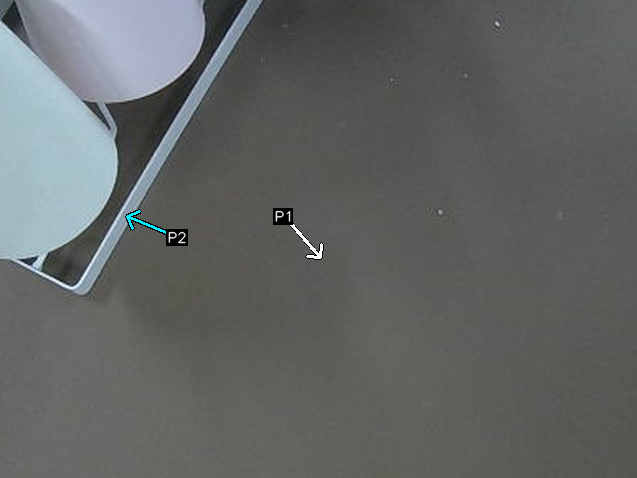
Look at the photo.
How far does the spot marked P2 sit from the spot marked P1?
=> 10.3cm
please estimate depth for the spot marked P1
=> 39.1cm
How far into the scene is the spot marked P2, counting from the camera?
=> 39.8cm
